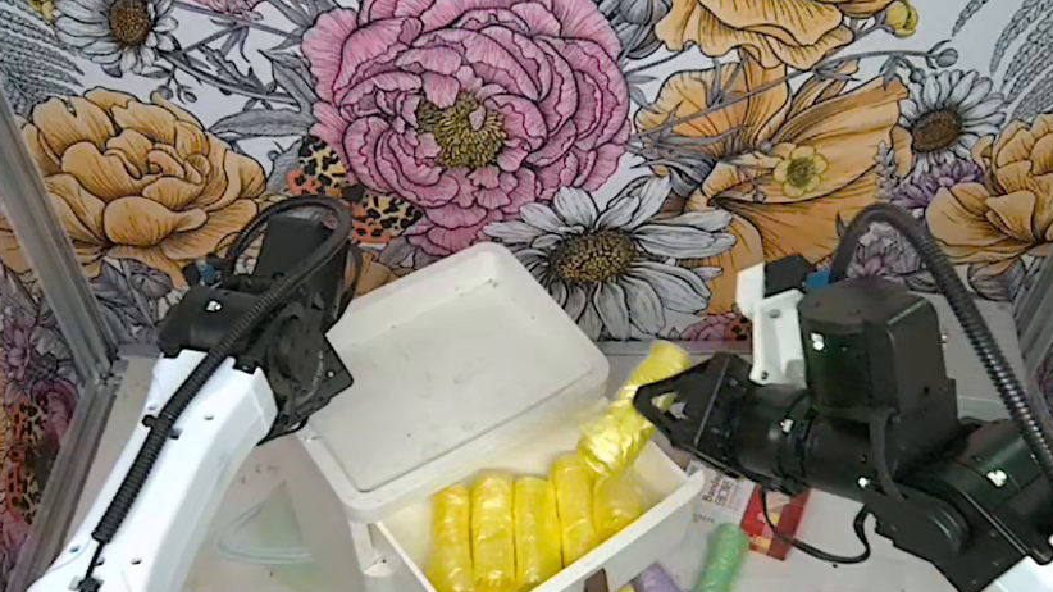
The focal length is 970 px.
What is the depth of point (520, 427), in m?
0.837
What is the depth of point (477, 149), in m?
1.060
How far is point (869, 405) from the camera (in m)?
0.519
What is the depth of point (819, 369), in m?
0.527
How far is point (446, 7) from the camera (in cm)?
94.4
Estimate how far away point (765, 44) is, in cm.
97.3
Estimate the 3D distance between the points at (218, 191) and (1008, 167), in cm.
88.6
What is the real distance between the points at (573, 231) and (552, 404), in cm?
36.8
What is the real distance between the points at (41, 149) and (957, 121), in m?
0.985
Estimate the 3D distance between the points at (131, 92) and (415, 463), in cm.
52.6
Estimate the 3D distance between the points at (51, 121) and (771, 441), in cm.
85.8
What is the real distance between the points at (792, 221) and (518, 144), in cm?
33.8
